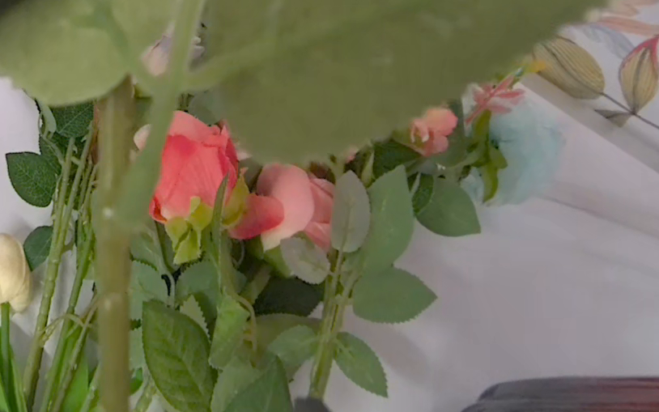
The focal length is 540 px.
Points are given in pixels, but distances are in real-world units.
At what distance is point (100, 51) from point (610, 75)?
1.675ft

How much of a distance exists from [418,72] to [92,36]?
0.04 m

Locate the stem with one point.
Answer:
[113, 344]

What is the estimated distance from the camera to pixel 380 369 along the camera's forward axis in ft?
0.99

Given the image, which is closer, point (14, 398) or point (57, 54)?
point (57, 54)

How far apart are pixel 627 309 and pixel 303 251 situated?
0.23m

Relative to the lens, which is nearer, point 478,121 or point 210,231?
point 210,231

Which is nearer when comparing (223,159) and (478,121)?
(223,159)

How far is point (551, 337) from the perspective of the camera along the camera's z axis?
40.7cm

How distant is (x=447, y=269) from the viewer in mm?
407

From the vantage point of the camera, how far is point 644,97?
50.7 cm

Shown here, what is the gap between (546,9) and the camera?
0.07 metres

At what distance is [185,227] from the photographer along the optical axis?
28.2 cm

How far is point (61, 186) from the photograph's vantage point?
0.31 metres

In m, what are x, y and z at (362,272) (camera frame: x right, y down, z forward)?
(0.012, 0.029, 0.298)

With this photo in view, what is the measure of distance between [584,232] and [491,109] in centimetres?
10.7

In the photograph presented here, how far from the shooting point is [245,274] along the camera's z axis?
1.054ft

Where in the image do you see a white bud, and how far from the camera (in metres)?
(2, 273), 0.280 metres

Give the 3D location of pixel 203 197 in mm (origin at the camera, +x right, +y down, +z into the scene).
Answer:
(-66, -4, 282)
